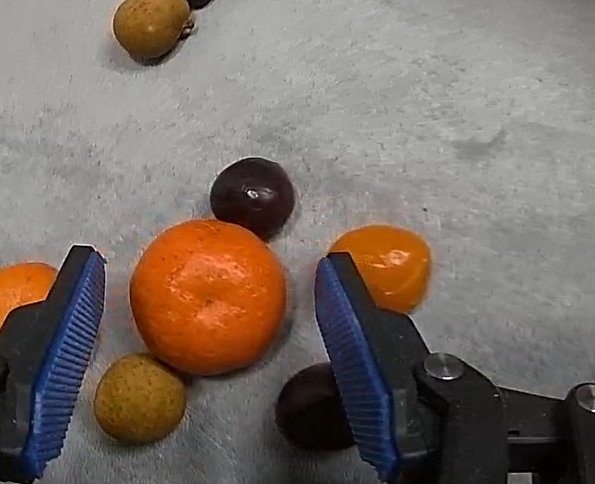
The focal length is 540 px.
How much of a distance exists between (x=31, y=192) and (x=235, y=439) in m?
0.115

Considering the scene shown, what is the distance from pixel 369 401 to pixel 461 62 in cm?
12.2

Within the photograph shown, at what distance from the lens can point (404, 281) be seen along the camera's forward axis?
5.22 inches

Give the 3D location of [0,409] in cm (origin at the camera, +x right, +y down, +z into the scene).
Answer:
(-4.2, 2.8, 6.9)

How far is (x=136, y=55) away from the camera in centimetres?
18.6

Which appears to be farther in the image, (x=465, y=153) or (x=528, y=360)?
(x=465, y=153)

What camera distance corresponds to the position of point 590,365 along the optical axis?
0.425 ft

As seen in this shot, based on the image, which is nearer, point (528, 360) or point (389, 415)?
point (389, 415)

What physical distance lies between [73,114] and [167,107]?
0.041 meters

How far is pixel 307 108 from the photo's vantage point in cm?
17.0

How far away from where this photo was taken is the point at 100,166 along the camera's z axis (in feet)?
0.585

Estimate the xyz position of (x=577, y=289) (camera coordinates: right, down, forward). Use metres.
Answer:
(0.079, 0.017, 0.137)

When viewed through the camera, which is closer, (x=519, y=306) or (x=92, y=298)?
(x=92, y=298)

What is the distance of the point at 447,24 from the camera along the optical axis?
6.70 inches

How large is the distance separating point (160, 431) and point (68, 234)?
7.7 cm

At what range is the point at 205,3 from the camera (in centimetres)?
19.4

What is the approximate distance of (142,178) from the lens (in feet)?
0.570

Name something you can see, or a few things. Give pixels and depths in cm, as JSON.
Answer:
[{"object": "dark fruit", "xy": [314, 408], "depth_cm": 12.6}]
